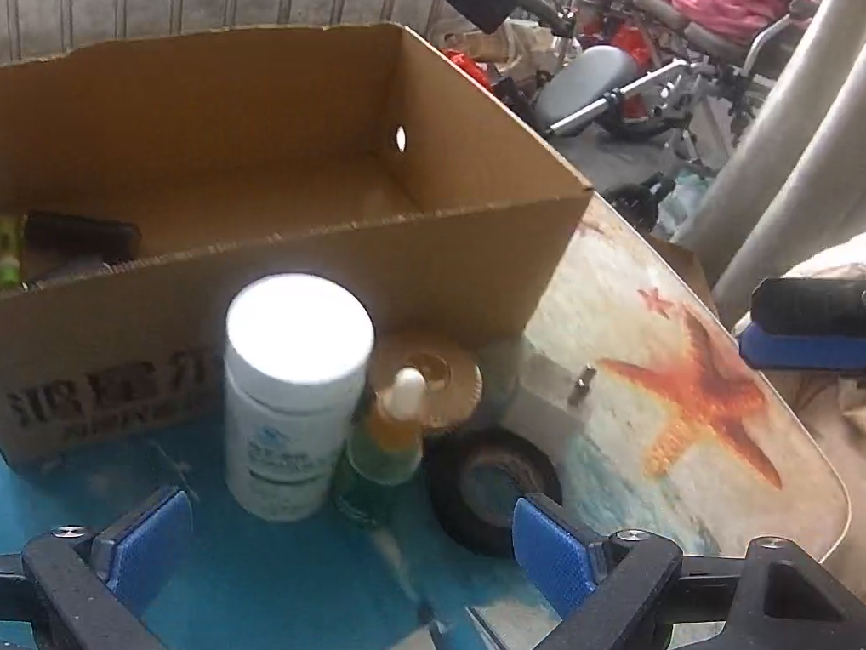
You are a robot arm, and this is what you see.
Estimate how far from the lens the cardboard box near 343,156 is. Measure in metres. 0.467 metres.
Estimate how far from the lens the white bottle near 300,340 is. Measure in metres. 0.209 metres.
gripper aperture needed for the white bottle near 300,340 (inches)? 1.8 inches.
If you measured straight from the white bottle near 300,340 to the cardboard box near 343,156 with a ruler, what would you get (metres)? 0.295 metres.
